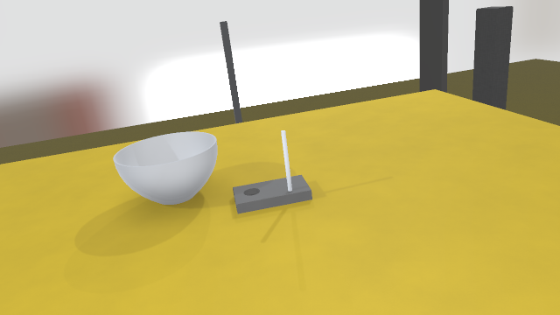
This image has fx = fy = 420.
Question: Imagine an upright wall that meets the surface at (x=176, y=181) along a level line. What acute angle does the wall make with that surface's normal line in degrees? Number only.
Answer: 70

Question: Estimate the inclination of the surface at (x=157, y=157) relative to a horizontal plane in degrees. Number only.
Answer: 68

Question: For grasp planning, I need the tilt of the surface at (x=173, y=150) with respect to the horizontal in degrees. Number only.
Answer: 72

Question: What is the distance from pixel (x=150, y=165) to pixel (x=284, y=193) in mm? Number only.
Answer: 127

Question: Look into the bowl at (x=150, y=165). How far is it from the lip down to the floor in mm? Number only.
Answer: 50

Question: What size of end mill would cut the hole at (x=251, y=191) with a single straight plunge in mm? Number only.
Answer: 17

